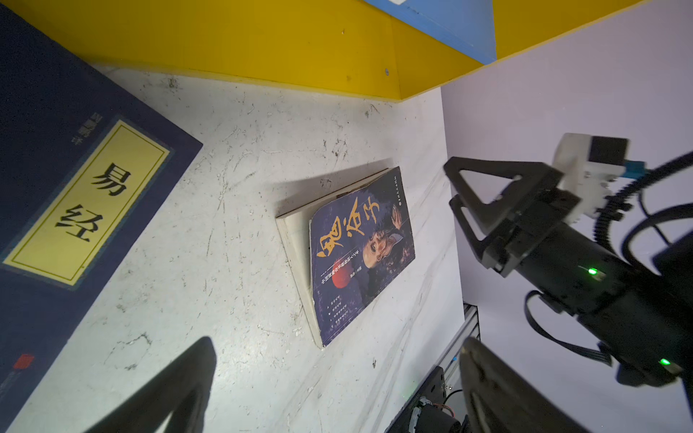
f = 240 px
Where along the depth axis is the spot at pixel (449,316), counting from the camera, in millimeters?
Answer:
519
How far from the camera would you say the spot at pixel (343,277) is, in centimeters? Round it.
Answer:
30
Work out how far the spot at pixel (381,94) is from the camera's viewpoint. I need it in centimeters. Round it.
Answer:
36
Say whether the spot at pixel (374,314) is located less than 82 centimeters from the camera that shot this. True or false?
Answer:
True.
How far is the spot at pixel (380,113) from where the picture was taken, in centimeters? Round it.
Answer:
37
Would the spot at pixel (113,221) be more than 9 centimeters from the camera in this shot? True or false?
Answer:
True.
